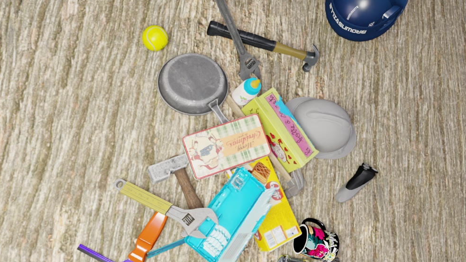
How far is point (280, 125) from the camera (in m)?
1.135
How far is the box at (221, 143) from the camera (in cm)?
107.3
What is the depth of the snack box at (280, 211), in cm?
114.5
